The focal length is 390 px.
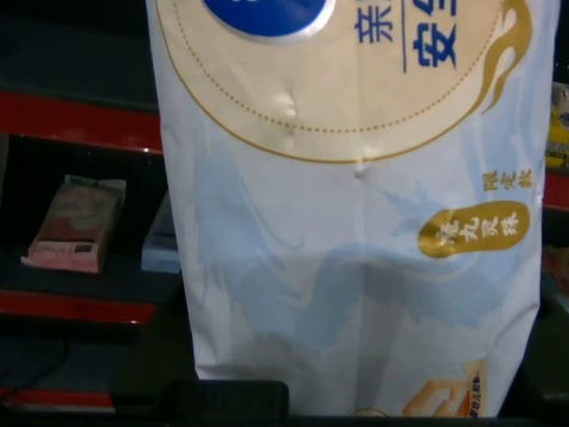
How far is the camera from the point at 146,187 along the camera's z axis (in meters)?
0.846

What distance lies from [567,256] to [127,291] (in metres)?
0.960

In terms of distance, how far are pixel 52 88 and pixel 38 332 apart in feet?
2.698

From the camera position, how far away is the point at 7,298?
69.7 cm

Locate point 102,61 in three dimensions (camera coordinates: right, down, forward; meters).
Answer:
(-0.201, -0.169, 0.440)

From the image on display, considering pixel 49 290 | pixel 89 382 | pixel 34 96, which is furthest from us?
pixel 89 382

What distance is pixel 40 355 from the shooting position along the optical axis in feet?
3.173

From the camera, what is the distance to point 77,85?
0.399 metres

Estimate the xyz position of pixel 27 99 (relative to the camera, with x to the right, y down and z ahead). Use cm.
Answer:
(-24.6, -11.0, 38.8)

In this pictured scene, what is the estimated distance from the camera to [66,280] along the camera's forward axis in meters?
0.715

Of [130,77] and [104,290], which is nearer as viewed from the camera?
[130,77]

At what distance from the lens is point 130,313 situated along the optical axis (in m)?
0.715

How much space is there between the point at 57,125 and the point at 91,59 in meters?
0.093

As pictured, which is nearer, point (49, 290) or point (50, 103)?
point (50, 103)

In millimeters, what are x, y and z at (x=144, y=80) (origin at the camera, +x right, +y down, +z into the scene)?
(-150, -143, 424)

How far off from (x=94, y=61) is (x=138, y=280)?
42.0 centimetres

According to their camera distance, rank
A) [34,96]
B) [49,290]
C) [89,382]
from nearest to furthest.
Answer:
[34,96] → [49,290] → [89,382]

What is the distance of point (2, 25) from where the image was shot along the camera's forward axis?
0.467m

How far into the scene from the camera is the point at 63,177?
82.5 cm

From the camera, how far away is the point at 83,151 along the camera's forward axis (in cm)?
79.7

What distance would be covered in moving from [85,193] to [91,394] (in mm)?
493

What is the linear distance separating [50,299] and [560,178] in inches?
31.52

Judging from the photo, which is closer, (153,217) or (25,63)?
(25,63)
